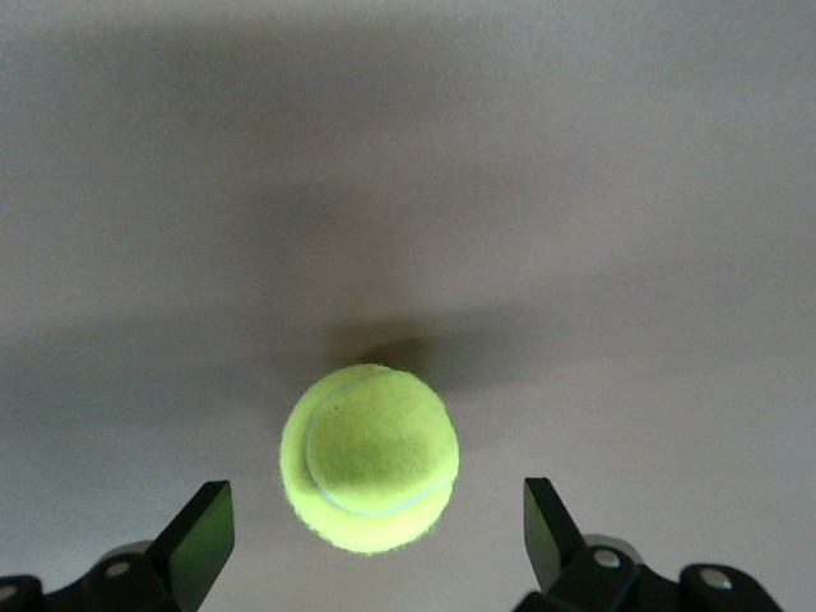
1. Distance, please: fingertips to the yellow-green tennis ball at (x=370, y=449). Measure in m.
Around 0.014 metres, I'd say.
